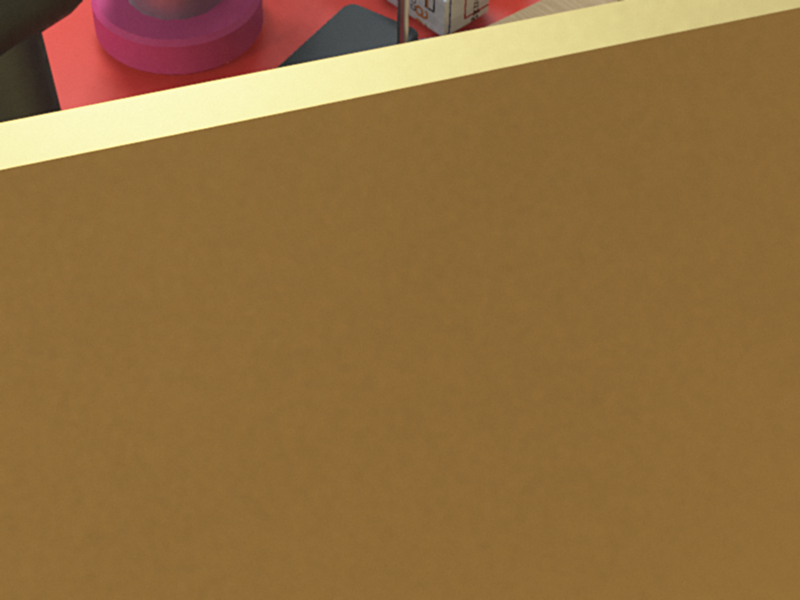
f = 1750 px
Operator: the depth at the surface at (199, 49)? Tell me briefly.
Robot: About 1.36 meters from the camera.
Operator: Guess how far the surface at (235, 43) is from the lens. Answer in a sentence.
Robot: Its depth is about 1.37 meters.
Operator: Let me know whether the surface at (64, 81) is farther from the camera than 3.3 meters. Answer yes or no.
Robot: no
